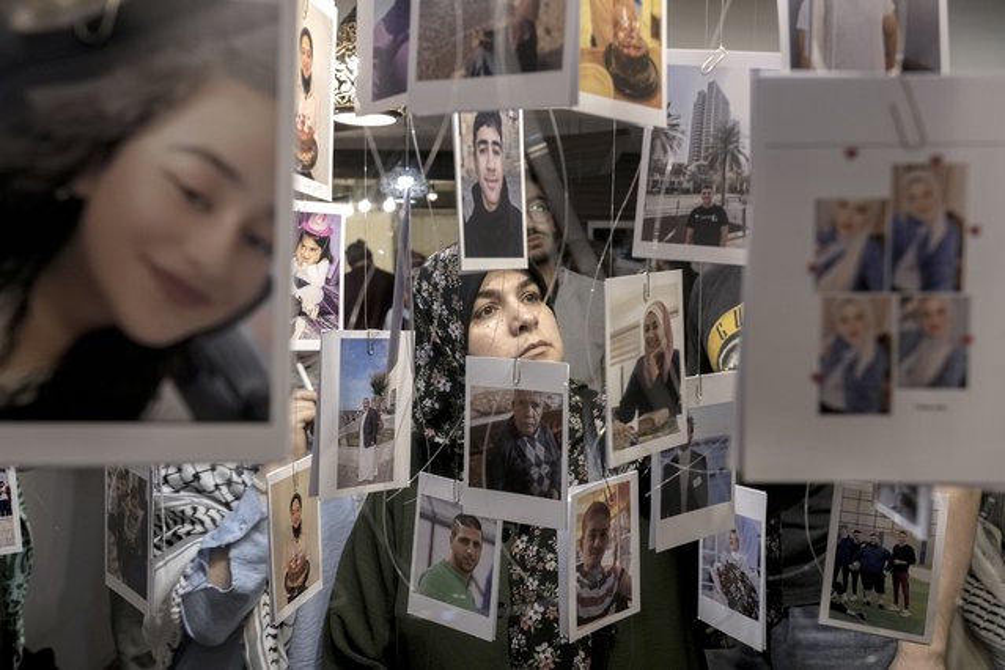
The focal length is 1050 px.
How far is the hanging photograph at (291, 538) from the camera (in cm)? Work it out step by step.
Edges: (293, 461), (297, 610)
Real size ≈ 18.3 cm
Size in pixels = √((297 - 293)² + (610 - 461)²) = 149 px
Depth = focal length × real size / size in pixels = 1050 × 18.3 / 149 = 129.0 cm
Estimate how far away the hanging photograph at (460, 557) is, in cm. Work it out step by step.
Edges: (460, 482), (449, 628)
Real size ≈ 17.5 cm
Size in pixels = √((460 - 449)² + (628 - 482)²) = 146 px
Depth = focal length × real size / size in pixels = 1050 × 17.5 / 146 = 125.9 cm
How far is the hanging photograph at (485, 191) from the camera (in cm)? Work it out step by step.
Edges: (487, 110), (493, 269)
Real size ≈ 18.1 cm
Size in pixels = √((493 - 487)² + (269 - 110)²) = 159 px
Depth = focal length × real size / size in pixels = 1050 × 18.1 / 159 = 119.5 cm
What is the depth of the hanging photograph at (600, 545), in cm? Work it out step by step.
Edges: (597, 480), (600, 629)
Real size ≈ 17.8 cm
Size in pixels = √((600 - 597)² + (629 - 480)²) = 149 px
Depth = focal length × real size / size in pixels = 1050 × 17.8 / 149 = 125.4 cm
